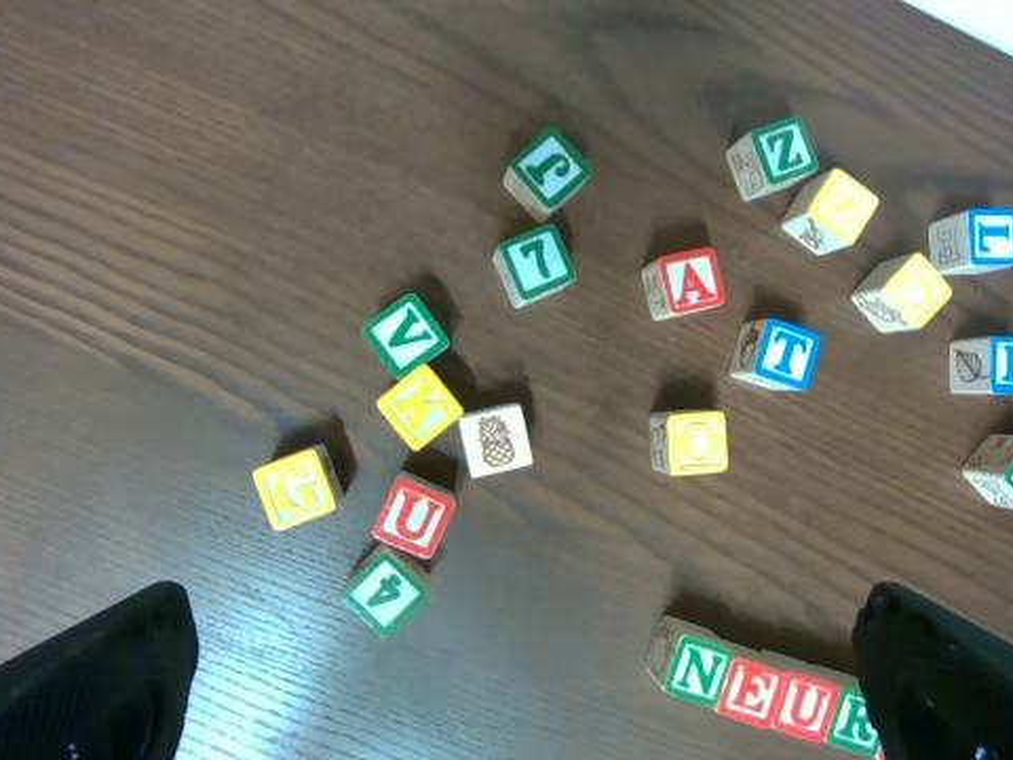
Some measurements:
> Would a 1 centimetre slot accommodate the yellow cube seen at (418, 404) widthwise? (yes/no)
no
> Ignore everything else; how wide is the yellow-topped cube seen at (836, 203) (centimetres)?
3.6
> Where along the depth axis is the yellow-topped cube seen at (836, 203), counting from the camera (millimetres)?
350
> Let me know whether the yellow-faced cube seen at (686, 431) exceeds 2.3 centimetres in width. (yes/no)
yes
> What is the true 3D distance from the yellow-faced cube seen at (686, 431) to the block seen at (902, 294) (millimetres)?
136
